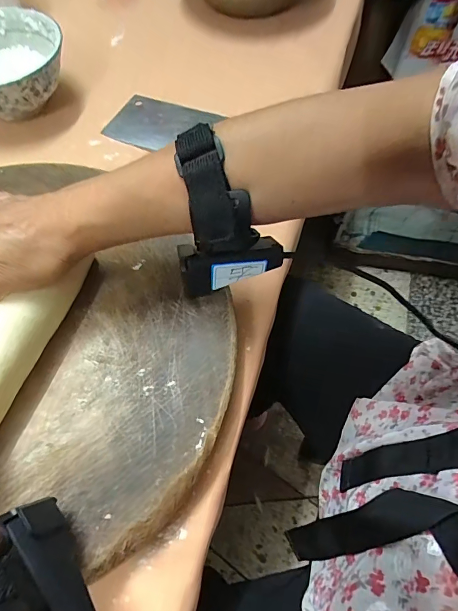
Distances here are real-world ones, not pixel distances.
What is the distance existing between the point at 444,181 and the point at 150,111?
0.368m

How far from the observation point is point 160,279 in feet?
1.012

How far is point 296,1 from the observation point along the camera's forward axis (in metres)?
0.605

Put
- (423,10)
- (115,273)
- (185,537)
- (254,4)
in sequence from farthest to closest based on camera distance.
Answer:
(423,10) > (254,4) > (115,273) > (185,537)

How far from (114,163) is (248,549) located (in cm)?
84.6

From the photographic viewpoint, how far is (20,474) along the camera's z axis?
23.1 cm

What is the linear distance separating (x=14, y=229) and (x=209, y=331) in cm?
14.4

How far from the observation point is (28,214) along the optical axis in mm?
235

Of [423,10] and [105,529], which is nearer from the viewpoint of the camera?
[105,529]

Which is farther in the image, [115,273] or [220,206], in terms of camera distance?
[115,273]

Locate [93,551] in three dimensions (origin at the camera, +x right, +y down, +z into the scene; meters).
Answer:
(-0.079, 0.144, 0.211)

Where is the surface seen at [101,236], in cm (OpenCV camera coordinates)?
(-7.9, -4.2, 23.7)

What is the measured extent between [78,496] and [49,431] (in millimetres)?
47

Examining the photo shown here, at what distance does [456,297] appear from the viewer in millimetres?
1200

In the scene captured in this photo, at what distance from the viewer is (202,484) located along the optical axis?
0.268 meters

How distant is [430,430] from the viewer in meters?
0.308

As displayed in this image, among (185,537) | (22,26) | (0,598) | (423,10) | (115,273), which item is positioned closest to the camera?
(0,598)

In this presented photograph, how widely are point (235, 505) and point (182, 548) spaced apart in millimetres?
724

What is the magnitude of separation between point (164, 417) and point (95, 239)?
123 millimetres

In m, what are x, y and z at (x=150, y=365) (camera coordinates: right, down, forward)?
(-0.057, 0.044, 0.271)

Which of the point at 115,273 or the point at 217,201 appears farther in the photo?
the point at 115,273

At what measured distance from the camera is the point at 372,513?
0.268 m

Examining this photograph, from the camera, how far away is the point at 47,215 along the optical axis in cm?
23.3
